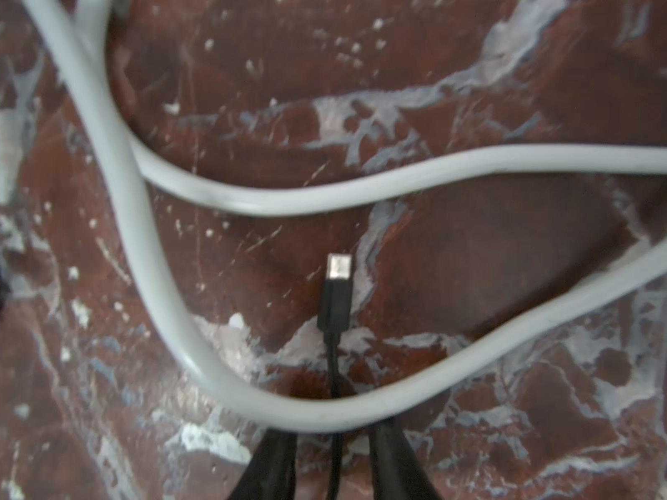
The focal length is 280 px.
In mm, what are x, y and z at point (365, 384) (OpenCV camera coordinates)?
(11, 43, 95)

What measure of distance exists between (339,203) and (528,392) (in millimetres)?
89

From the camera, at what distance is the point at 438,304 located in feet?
0.308

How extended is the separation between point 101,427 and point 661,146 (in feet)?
0.670

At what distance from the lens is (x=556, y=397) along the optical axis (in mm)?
98

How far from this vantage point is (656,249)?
3.51 inches

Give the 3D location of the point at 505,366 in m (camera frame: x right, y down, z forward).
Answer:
(0.059, 0.037, 0.096)

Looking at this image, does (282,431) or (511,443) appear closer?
(282,431)

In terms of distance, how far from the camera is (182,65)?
0.086 m

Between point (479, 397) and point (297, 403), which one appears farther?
point (479, 397)

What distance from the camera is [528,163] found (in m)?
0.085

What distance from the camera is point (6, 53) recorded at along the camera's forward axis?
85 mm

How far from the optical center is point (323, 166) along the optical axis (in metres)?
0.090

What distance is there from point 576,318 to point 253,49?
133 mm

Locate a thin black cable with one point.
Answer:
[332, 368]

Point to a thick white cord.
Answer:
[374, 190]

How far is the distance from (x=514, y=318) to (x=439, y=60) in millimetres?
82

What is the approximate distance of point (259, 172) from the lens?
8.9 cm
